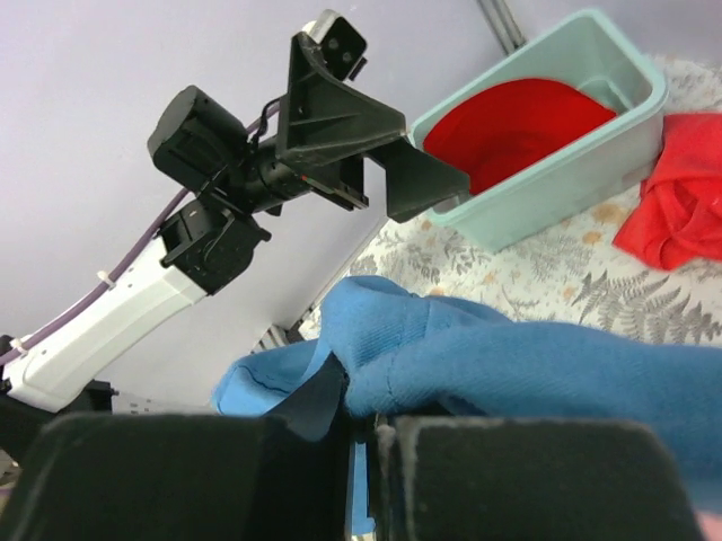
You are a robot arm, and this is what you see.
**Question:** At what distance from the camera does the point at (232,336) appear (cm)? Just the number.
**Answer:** 89.2

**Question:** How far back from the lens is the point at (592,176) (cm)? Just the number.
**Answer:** 53.2

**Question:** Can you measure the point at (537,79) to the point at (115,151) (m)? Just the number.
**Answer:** 0.613

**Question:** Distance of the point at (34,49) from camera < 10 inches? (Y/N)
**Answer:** N

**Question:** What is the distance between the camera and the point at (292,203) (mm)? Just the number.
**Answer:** 801

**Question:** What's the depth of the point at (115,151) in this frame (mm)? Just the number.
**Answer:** 634

